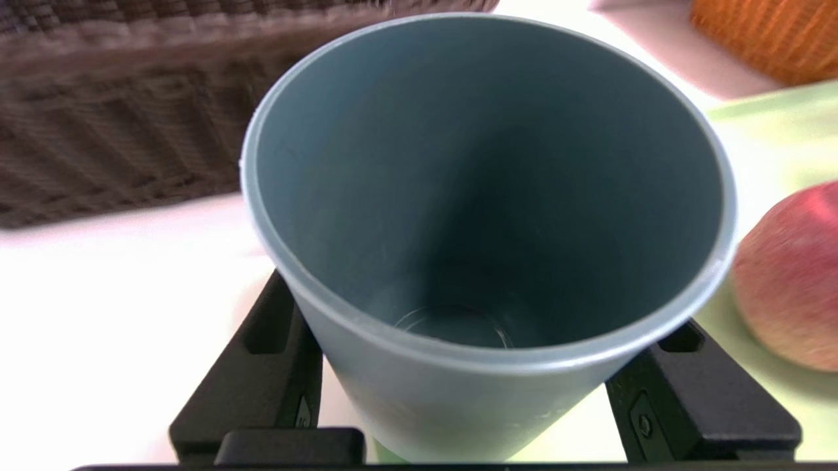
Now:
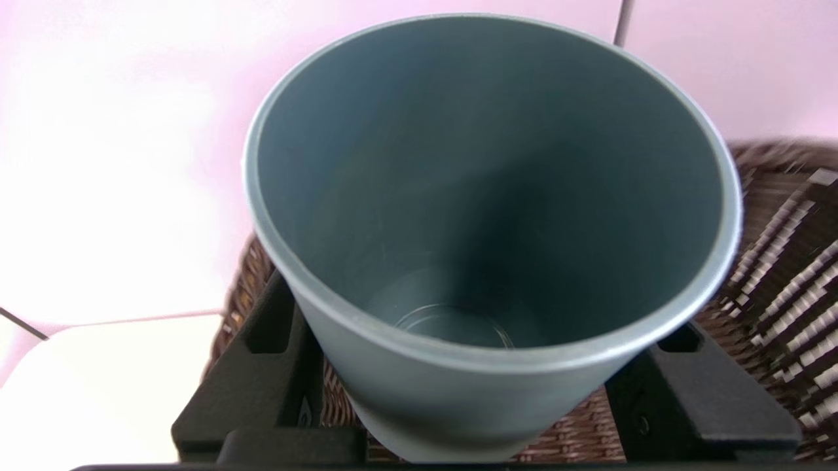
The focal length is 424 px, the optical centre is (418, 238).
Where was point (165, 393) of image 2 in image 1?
out of view
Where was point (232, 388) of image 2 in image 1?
on the gripper
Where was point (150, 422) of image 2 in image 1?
out of view
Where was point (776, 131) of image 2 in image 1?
out of view
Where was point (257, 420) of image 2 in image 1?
on the gripper
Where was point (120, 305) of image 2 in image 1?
out of view
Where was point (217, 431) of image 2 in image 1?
on the gripper
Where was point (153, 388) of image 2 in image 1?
out of view
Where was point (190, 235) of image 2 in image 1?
out of view
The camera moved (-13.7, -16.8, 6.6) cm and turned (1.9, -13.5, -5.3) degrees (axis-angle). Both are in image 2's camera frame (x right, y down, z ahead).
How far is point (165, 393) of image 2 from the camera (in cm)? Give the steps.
Same point in image 1: out of view, so can't triangulate
Estimated depth ≈ 27.8 cm
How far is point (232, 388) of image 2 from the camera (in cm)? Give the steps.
Same point in image 1: it moves with the camera, so can't triangulate
Estimated depth ≈ 7.4 cm
